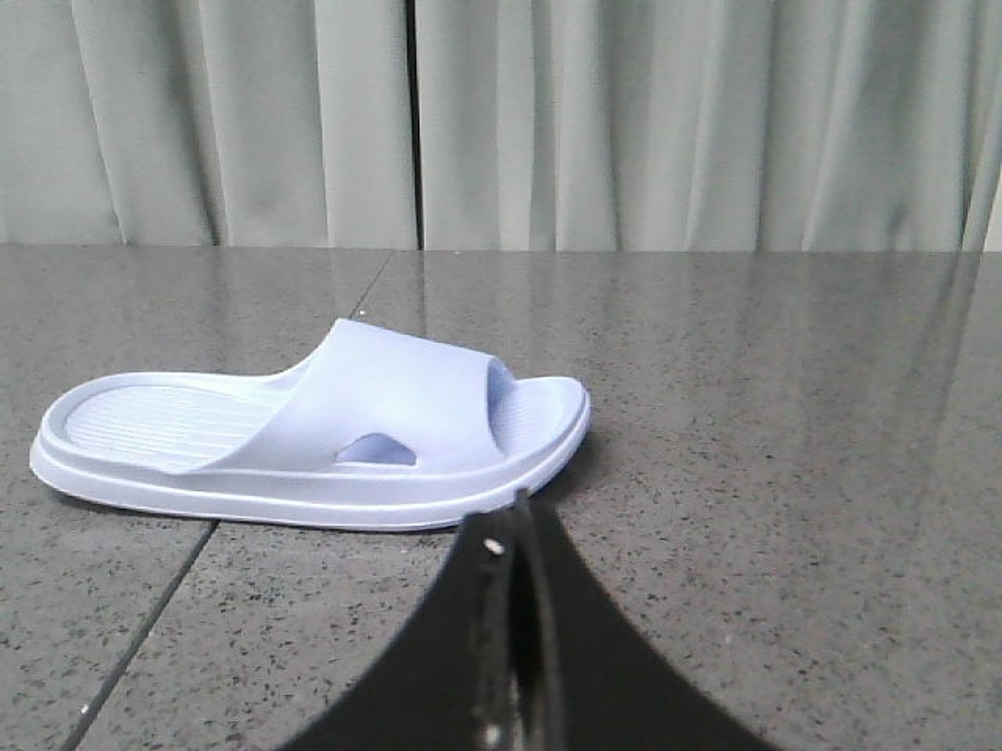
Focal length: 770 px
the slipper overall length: 23.0 cm
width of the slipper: 7.3 cm
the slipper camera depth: 30.0 cm
